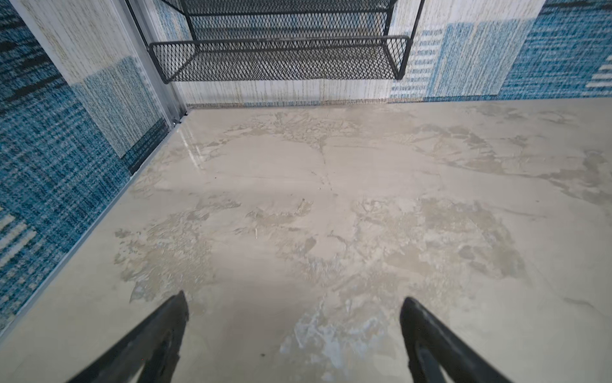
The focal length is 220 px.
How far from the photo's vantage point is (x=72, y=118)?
0.867ft

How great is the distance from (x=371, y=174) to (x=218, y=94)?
346 millimetres

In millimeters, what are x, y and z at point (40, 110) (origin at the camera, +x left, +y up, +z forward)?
(310, 88, 231)

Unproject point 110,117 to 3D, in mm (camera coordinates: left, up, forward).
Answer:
(306, 108, 318)

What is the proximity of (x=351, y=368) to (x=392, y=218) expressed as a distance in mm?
130

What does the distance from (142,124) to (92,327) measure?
0.335 metres

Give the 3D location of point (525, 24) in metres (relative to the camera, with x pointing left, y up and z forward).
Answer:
(-0.345, 0.247, 0.359)

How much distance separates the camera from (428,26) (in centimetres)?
36.0

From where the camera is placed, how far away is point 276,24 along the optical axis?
34.4 centimetres

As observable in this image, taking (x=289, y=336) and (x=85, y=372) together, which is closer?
(x=85, y=372)

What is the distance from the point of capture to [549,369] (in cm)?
15.2

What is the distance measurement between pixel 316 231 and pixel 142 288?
165 mm

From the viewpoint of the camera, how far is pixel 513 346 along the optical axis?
0.522 ft

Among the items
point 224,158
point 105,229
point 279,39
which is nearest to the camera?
point 105,229

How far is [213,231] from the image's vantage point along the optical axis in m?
0.224

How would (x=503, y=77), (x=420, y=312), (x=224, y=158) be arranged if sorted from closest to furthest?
(x=420, y=312)
(x=224, y=158)
(x=503, y=77)

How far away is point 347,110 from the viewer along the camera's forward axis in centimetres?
38.9

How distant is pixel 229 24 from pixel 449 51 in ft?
1.234

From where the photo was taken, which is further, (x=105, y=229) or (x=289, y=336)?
(x=105, y=229)

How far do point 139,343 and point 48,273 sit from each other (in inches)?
12.51

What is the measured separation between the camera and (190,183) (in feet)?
0.902

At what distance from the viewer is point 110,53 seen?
31.4cm
